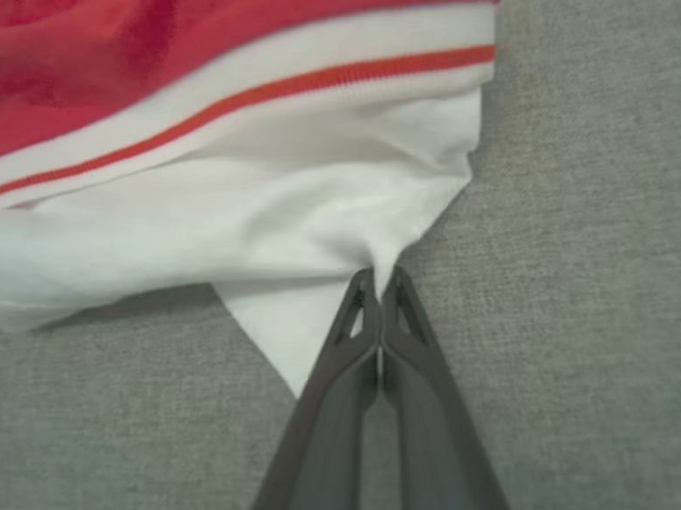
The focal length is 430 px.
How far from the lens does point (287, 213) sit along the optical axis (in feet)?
0.357

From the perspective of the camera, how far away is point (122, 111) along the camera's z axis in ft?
0.409

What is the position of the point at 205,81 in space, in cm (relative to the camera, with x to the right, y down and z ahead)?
(-3.4, -4.4, 10.9)

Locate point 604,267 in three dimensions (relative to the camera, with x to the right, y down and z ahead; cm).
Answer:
(6.1, 0.3, 9.6)

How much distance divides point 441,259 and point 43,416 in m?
0.119

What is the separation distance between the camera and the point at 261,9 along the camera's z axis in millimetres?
96

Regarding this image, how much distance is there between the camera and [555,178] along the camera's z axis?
105mm

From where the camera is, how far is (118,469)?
114mm

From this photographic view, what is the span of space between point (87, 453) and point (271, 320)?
0.062 m

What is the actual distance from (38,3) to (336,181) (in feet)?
0.336

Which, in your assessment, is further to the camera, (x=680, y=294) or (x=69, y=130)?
(x=69, y=130)

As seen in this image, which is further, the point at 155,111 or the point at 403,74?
the point at 155,111

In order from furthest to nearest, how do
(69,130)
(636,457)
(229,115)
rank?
(69,130) → (229,115) → (636,457)

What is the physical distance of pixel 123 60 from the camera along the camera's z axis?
11.5cm

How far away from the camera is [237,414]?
109 millimetres

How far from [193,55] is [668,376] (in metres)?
0.133

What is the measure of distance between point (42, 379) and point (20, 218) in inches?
1.87

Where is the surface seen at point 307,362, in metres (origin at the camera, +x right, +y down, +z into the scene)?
(-0.008, 0.026, 0.107)

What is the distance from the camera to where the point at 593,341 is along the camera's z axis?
9.2 cm

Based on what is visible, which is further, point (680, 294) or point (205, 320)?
point (205, 320)

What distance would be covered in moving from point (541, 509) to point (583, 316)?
4.2 cm

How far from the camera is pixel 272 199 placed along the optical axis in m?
0.108

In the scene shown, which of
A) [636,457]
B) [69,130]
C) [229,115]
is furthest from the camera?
[69,130]
